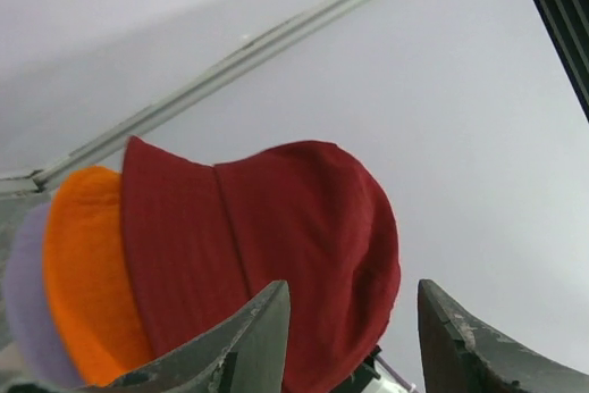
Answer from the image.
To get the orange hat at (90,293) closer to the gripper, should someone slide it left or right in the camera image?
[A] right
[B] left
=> A
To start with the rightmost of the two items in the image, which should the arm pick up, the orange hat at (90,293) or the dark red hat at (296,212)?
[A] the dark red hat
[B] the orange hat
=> A
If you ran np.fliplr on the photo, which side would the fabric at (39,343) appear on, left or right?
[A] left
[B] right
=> B
